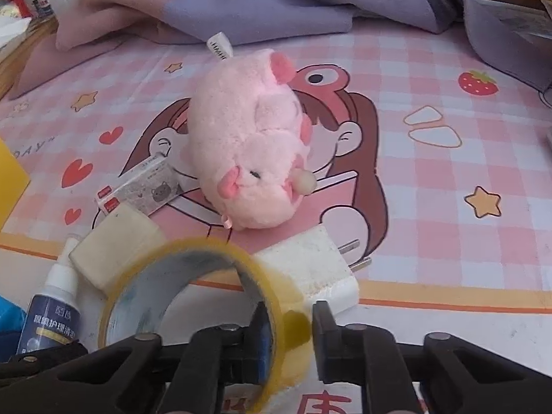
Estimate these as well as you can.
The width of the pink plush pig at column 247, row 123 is 7 cm.
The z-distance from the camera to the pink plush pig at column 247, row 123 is 20 cm.
